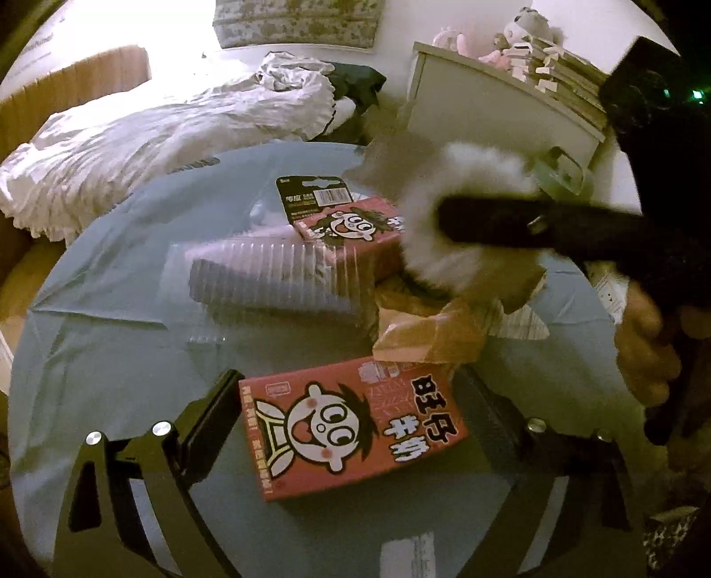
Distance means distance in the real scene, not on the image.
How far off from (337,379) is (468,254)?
0.225 ft

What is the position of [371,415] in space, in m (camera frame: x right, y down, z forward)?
(0.008, 0.044, 0.094)

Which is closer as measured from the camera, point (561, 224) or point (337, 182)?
point (561, 224)

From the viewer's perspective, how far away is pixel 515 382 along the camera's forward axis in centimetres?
14.5

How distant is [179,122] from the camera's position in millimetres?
483

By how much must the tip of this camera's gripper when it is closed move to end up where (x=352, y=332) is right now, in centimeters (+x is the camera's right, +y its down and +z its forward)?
(0.2, -1.5, 2.2)

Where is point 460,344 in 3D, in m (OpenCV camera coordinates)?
(0.048, 0.021, 0.111)

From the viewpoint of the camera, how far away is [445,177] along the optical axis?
87 millimetres

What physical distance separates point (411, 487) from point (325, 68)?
1.636 metres

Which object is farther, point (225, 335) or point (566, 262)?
point (566, 262)

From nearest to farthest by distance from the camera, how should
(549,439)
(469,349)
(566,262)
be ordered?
(549,439) < (469,349) < (566,262)

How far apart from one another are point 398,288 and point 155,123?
122.1 cm

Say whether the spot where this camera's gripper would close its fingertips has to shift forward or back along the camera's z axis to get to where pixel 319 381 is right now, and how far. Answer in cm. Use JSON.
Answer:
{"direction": "back", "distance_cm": 3.2}

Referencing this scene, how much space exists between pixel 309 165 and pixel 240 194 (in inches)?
3.56

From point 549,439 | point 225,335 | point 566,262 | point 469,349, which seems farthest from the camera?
point 566,262

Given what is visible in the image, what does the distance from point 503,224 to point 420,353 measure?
0.059 m

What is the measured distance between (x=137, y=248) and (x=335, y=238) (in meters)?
0.155

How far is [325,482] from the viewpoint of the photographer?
0.252ft

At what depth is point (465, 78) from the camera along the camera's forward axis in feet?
1.515

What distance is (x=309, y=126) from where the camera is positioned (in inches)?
28.06

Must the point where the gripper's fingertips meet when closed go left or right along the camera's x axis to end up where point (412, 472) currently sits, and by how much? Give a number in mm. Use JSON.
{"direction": "right", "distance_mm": 30}

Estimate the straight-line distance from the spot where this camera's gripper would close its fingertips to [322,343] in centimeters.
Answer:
2.3

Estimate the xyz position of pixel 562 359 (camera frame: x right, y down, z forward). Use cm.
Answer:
(16.7, 4.9, 16.2)

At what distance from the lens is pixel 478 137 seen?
22.59 inches

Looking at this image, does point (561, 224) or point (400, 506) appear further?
point (400, 506)

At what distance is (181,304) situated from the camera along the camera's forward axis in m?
0.142

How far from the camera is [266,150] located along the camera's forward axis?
28.2 cm
